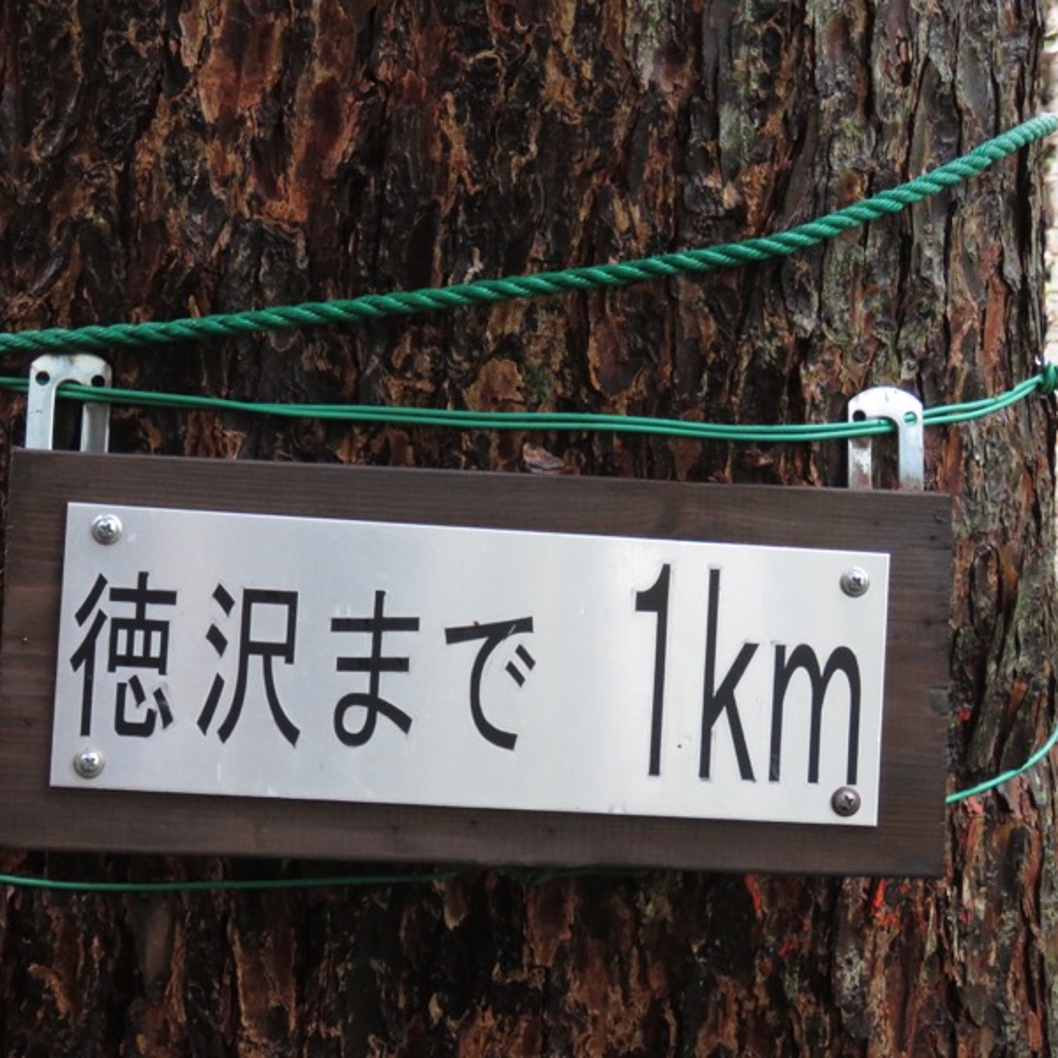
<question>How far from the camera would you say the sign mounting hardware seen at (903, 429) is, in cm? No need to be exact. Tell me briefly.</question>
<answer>Around 86 cm.</answer>
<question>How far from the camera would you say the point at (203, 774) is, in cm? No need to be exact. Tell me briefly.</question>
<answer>Around 80 cm.</answer>
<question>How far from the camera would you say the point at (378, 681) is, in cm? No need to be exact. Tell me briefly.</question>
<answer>Around 80 cm.</answer>
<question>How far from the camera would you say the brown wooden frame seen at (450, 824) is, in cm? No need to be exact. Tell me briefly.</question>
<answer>Around 81 cm.</answer>
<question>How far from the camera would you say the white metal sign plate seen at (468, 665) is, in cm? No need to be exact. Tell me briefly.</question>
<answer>Around 80 cm.</answer>
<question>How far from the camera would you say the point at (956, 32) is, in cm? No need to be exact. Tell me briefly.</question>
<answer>Around 88 cm.</answer>
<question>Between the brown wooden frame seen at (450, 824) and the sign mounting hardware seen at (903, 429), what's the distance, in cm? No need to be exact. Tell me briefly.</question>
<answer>About 23 cm.</answer>
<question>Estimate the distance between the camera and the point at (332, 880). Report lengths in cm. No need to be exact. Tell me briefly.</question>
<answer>Close to 83 cm.</answer>
